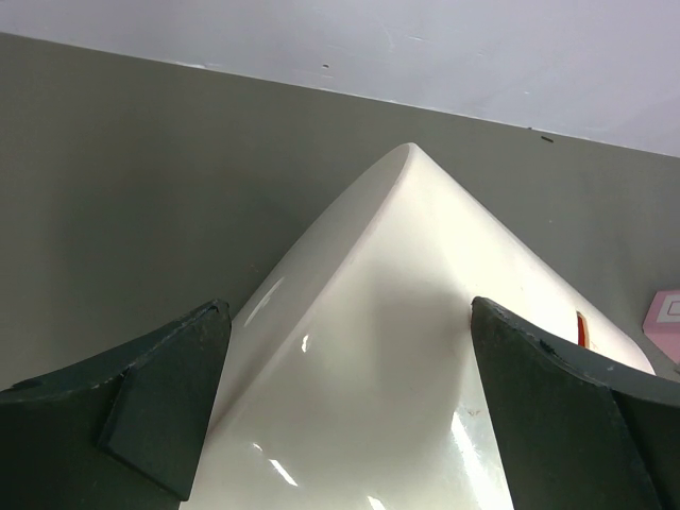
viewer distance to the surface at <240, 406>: 12.9 centimeters
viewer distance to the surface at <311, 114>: 41.1 centimeters
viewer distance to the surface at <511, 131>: 51.2 centimeters
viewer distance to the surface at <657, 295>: 57.2 centimeters
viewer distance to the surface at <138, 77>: 35.4 centimeters
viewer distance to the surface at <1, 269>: 30.0 centimeters
